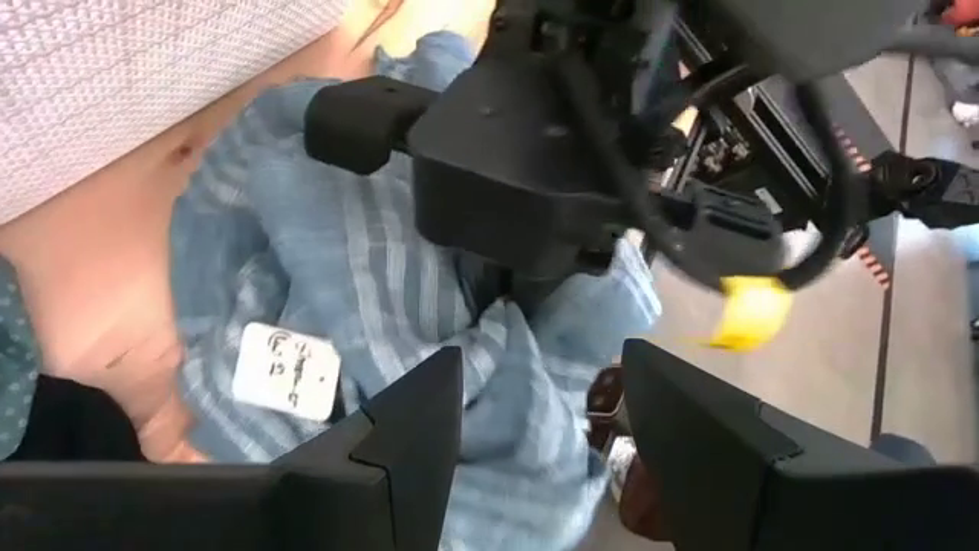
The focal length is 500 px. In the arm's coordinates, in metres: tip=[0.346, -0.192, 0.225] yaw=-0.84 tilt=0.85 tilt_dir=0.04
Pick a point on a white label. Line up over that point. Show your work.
White label: pixel (289, 372)
Where the gripper would land: (285, 399)
Error right in the image ≈ -0.017 m
Error up in the image ≈ 0.010 m
Image right, in the arm's axes = (cos(yaw), sin(yaw)) = (cos(-0.84), sin(-0.84)) = (0.667, -0.745)
Image up, in the arm's axes = (-sin(yaw), cos(yaw)) = (0.745, 0.667)
Move = error right × image right + error up × image up = -0.017 × (0.667, -0.745) + 0.010 × (0.745, 0.667) = (-0.004, 0.019) m
New position = tip + move = (0.346, -0.192) + (-0.004, 0.019) = (0.342, -0.173) m
Distance to move = √((-0.004)² + 0.019²) = 0.019 m
Lined up before the move (within 0.02 m)? 0.019 < 0.02, so yes
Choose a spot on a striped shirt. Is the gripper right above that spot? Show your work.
Striped shirt: pixel (306, 276)
Where the gripper would land: (285, 399)
Error right in the image ≈ -0.019 m (measured in the arm's xy plane; from this camera angle, the point appears right of the landing spot)
Error up in the image ≈ 0.049 m
Image right, in the arm's axes = (cos(yaw), sin(yaw)) = (cos(-0.84), sin(-0.84)) = (0.667, -0.745)
Image up, in the arm's axes = (-sin(yaw), cos(yaw)) = (0.745, 0.667)
Move = error right × image right + error up × image up = -0.019 × (0.667, -0.745) + 0.049 × (0.745, 0.667) = (0.024, 0.047) m
New position = tip + move = (0.346, -0.192) + (0.024, 0.047) = (0.370, -0.145) m
Distance to move = √(0.024² + 0.047²) = 0.053 m
Lined up (within 0.02 m)? 0.053 ≥ 0.02, so no
